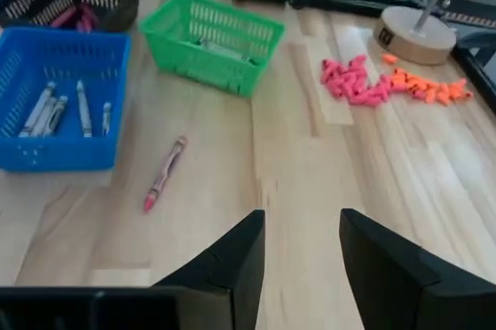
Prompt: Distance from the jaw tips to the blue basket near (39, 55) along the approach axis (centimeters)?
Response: Roughly 25 cm.

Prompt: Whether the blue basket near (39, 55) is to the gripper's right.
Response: no

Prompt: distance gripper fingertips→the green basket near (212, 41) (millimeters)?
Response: Close to 405 mm.

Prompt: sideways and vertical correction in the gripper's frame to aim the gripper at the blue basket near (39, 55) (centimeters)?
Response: Move 26 cm left and 5 cm up.

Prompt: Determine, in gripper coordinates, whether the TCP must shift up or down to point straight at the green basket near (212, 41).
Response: It's up in the gripper's frame.

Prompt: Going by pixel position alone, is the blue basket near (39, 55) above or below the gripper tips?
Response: In the photo, the blue basket near (39, 55) is above the gripper tips.

